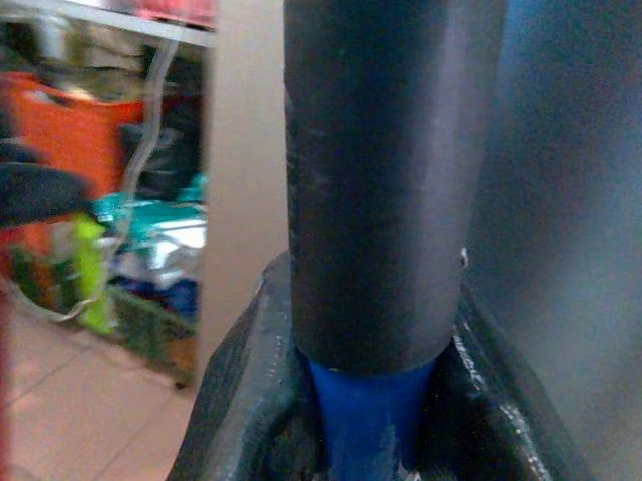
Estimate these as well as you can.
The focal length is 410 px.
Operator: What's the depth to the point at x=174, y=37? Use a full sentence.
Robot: From where the picture was taken, the point at x=174, y=37 is about 652 millimetres away.
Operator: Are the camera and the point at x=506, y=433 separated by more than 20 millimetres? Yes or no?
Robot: yes
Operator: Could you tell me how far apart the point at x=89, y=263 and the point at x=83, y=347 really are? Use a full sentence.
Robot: The point at x=89, y=263 and the point at x=83, y=347 sit about 247 millimetres from each other.
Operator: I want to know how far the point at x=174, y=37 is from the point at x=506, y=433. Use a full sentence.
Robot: In the real scene, the point at x=174, y=37 and the point at x=506, y=433 are separated by 739 millimetres, point to point.
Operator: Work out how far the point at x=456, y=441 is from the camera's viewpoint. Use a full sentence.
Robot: The point at x=456, y=441 is at a depth of 60 millimetres.
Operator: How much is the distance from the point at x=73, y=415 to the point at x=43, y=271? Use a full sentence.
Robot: A string stretched from the point at x=73, y=415 to the point at x=43, y=271 would measure 331 millimetres.
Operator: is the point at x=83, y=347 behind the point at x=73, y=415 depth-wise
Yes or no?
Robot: yes
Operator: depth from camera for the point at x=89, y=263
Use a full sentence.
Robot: In camera coordinates, the point at x=89, y=263 has a depth of 933 millimetres.
